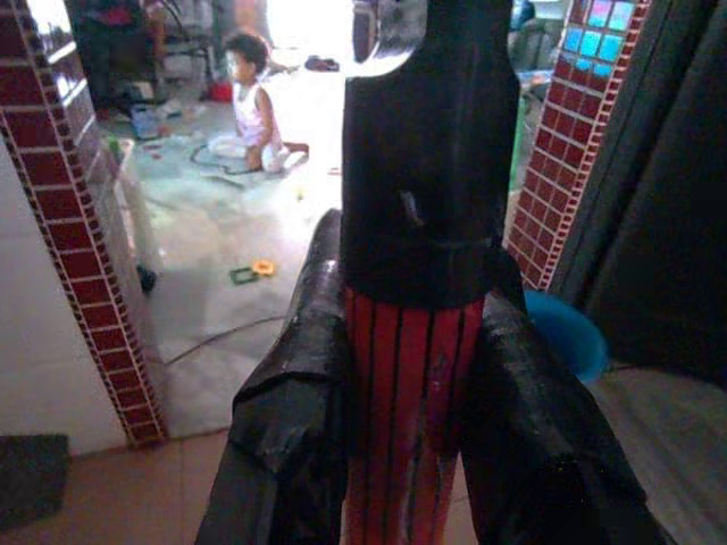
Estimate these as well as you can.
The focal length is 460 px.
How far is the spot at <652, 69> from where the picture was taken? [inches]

31.6 in

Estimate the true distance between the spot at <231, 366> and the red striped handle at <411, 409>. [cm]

109.3 cm

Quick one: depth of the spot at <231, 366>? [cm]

109.1 cm

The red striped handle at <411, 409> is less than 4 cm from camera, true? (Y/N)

N

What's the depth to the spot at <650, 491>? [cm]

88.5 cm

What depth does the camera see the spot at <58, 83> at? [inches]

21.8 in

